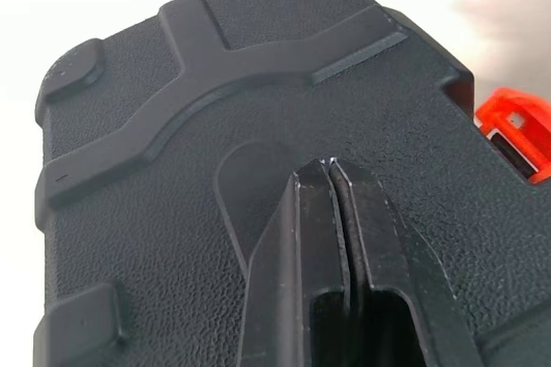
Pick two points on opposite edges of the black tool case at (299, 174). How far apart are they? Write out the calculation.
Physical size: about 13.4 cm
Edges: (39, 182), (515, 168)
Apparent size = sqrt((515 - 39)^2 + (182 - 168)^2) = 476 px
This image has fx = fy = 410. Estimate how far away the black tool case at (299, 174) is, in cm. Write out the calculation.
Distance from the camera = focal length * physical size / apparent size = 410 * 13.4 / 476 = 11.5 cm
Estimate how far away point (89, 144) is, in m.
0.128
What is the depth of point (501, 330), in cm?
8.2
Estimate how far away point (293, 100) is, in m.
0.124
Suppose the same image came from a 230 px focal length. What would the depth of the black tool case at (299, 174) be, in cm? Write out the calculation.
Distance from the camera = focal length * physical size / apparent size = 230 * 13.4 / 476 = 6.5 cm
